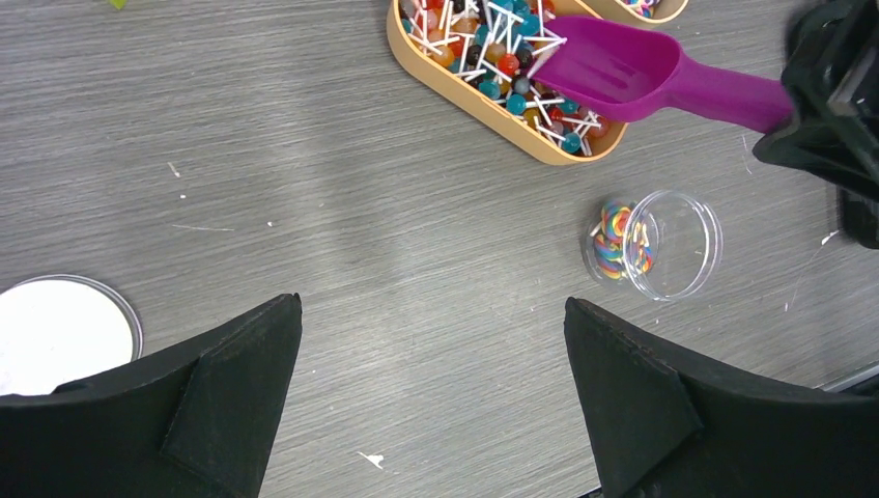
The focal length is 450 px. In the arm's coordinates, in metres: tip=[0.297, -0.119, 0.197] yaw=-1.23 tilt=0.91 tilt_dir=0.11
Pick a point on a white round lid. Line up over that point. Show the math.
White round lid: pixel (65, 326)
Where the gripper would land: (362, 276)
Error right in the image ≈ -0.179 m
Error up in the image ≈ -0.028 m
Image right, in the arm's axes = (cos(yaw), sin(yaw)) = (cos(-1.23), sin(-1.23)) = (0.334, -0.942)
Image up, in the arm's axes = (-sin(yaw), cos(yaw)) = (0.942, 0.334)
Move = error right × image right + error up × image up = -0.179 × (0.334, -0.942) + (-0.028) × (0.942, 0.334) = (-0.086, 0.159) m
Target = tip + move = (0.297, -0.119) + (-0.086, 0.159) = (0.211, 0.040) m
Length of the move = √((-0.086)² + 0.159²) = 0.181 m
Already lined up (within 0.02 m)? 0.181 ≥ 0.02, so no
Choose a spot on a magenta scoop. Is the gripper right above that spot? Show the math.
Magenta scoop: pixel (621, 67)
Where the gripper would land: (362, 276)
Error right in the image ≈ 0.161 m
Error up in the image ≈ 0.141 m
Image right, in the arm's axes = (cos(yaw), sin(yaw)) = (cos(-1.23), sin(-1.23)) = (0.334, -0.942)
Image up, in the arm's axes = (-sin(yaw), cos(yaw)) = (0.942, 0.334)
Move = error right × image right + error up × image up = 0.161 × (0.334, -0.942) + 0.141 × (0.942, 0.334) = (0.187, -0.105) m
Target = tip + move = (0.297, -0.119) + (0.187, -0.105) = (0.484, -0.224) m
Length of the move = √(0.187² + (-0.105)²) = 0.214 m
Lined up (within 0.02 m)? 0.214 ≥ 0.02, so no
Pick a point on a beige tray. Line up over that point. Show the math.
Beige tray: pixel (416, 62)
Where the gripper would land: (362, 276)
Error right in the image ≈ 0.030 m
Error up in the image ≈ 0.144 m
Image right, in the arm's axes = (cos(yaw), sin(yaw)) = (cos(-1.23), sin(-1.23)) = (0.334, -0.942)
Image up, in the arm's axes = (-sin(yaw), cos(yaw)) = (0.942, 0.334)
Move = error right × image right + error up × image up = 0.030 × (0.334, -0.942) + 0.144 × (0.942, 0.334) = (0.146, 0.020) m
Target = tip + move = (0.297, -0.119) + (0.146, 0.020) = (0.443, -0.099) m
Length of the move = √(0.146² + 0.020²) = 0.147 m
Already lined up (within 0.02 m)? 0.147 ≥ 0.02, so no
